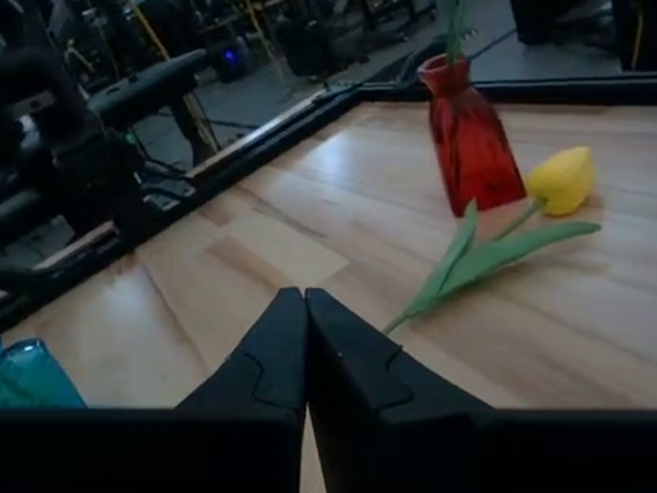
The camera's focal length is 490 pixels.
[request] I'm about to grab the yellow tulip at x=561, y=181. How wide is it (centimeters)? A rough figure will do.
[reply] About 4 cm across.
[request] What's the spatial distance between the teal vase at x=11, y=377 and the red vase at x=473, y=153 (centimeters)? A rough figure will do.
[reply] ~34 cm
